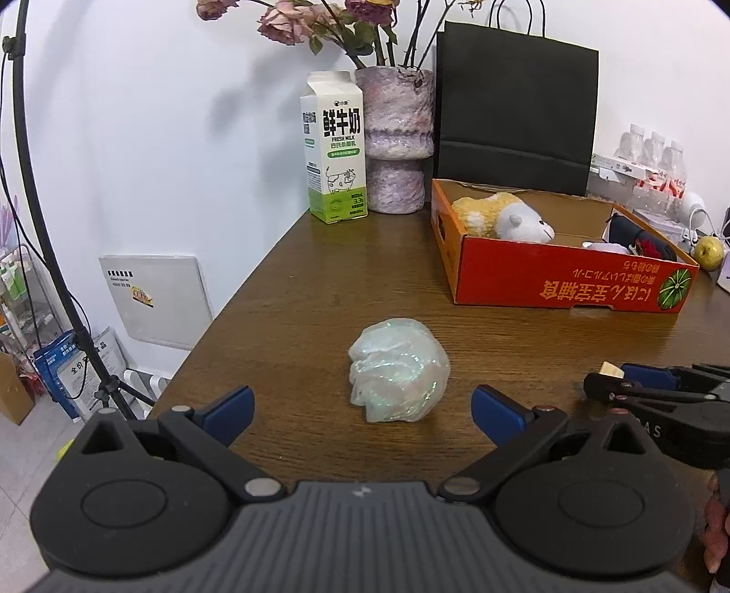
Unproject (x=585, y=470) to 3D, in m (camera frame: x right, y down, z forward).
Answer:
(0.048, 0.036, 0.056)

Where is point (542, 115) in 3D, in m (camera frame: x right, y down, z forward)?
(0.274, -0.290, 0.410)

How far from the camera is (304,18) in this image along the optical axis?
307mm

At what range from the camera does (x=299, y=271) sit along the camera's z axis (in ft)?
1.255

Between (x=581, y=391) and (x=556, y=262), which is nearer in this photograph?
(x=581, y=391)

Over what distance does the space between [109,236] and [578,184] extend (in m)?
1.168

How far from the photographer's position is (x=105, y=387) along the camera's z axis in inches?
21.63

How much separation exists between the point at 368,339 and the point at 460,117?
16.19 inches

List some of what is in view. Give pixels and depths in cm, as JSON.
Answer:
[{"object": "crumpled bag", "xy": [398, 368], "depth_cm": 17.5}]

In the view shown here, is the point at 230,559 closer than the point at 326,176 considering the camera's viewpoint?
Yes

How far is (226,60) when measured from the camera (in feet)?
1.701

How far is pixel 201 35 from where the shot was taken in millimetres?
485

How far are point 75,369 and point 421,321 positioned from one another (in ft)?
4.059

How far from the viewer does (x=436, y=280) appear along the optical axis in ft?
1.189

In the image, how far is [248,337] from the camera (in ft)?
0.939

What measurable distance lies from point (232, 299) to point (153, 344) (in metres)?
0.901

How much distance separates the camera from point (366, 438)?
20.1 centimetres

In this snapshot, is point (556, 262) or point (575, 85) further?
point (575, 85)
